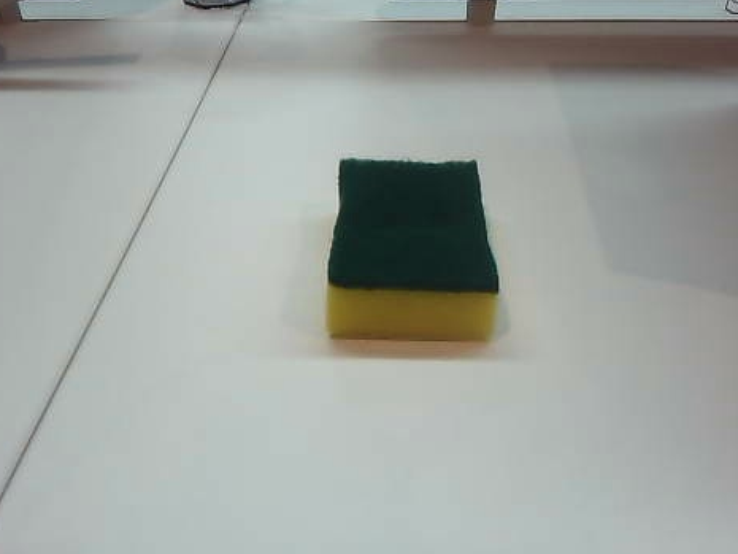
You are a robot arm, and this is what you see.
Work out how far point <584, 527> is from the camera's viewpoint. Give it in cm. Around 23 cm
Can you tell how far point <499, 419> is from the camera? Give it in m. Around 0.27 m
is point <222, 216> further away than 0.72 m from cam No
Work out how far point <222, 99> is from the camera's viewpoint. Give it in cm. Around 50 cm
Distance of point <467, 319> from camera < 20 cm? No
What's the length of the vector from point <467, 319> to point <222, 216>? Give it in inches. Around 6 in
